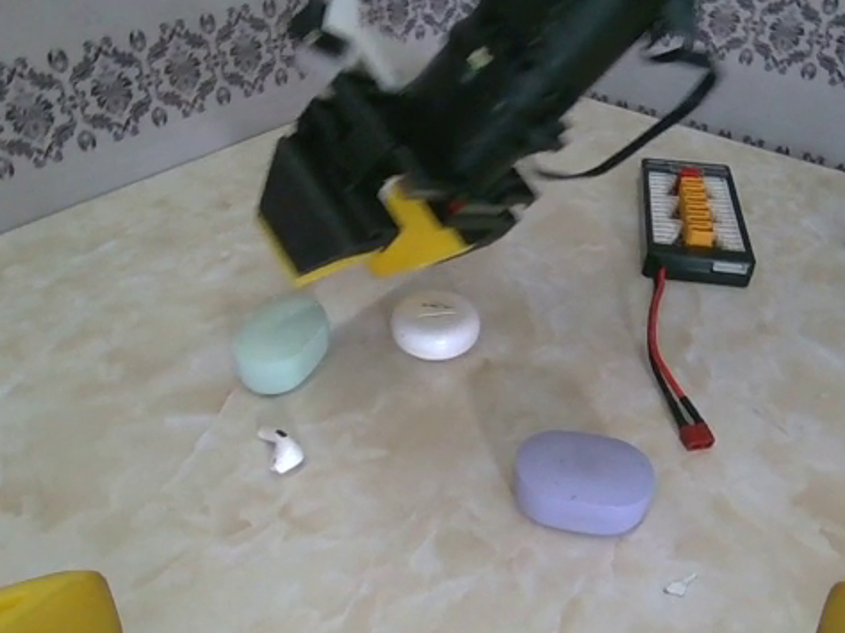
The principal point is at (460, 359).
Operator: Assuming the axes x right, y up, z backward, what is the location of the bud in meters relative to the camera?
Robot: (-0.080, -0.044, -0.321)
